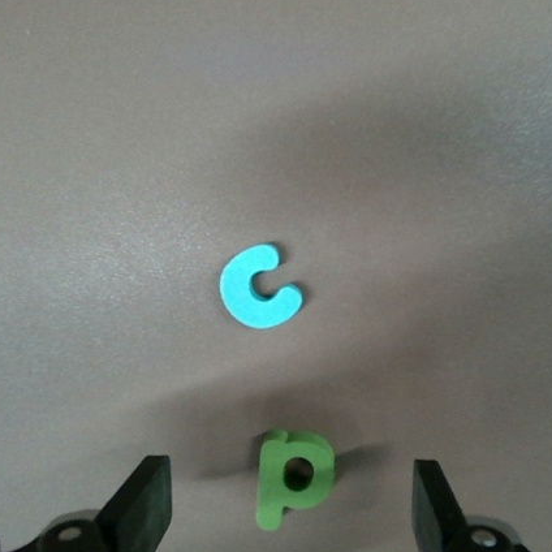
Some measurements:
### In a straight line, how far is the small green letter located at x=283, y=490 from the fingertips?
Approximately 0.4 cm.

